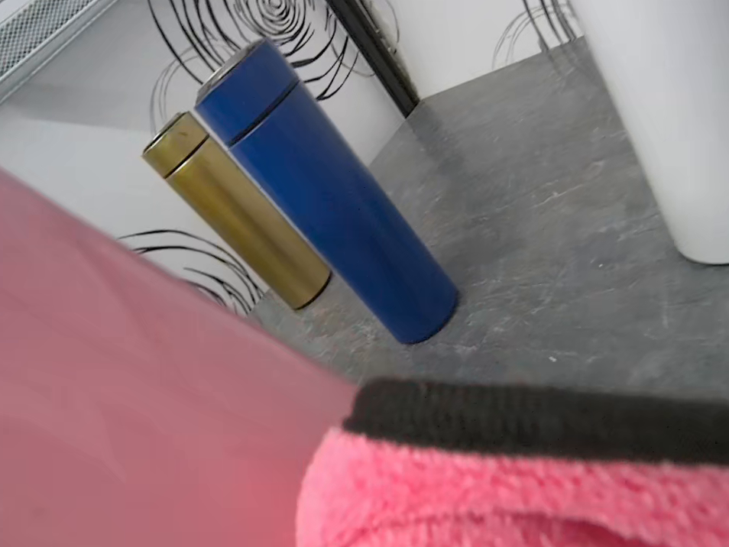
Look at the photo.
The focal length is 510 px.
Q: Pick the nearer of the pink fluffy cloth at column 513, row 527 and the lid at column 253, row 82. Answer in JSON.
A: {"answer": "pink fluffy cloth"}
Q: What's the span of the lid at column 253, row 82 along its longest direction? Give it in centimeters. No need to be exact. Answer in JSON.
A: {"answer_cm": 6}
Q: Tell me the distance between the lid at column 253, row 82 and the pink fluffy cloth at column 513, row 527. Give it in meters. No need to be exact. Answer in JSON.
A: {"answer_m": 0.30}
